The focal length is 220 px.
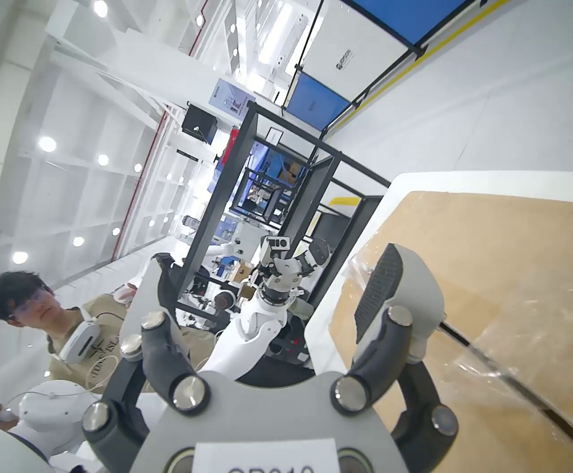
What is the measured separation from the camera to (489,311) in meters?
0.137

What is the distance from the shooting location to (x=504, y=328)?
12.4 cm

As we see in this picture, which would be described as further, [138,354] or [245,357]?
[245,357]

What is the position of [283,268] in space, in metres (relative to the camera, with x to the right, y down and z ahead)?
(0.008, 0.068, 0.412)

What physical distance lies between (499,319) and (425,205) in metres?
0.147

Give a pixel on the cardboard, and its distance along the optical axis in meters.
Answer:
(483, 260), 0.160 meters

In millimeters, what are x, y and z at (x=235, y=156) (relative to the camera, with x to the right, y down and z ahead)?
(-142, -248, 703)

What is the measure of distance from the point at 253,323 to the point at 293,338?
0.903 meters

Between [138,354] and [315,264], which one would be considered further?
[315,264]

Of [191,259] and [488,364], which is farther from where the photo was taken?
[191,259]

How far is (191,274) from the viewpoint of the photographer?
87.3 centimetres

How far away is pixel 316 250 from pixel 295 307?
2.265ft

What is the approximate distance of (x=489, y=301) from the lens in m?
0.141

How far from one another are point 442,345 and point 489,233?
3.86 inches

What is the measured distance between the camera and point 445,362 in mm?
150

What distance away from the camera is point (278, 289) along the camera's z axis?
425 millimetres

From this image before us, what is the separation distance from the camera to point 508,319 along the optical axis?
0.409 ft

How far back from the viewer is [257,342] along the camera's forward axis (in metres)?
0.470
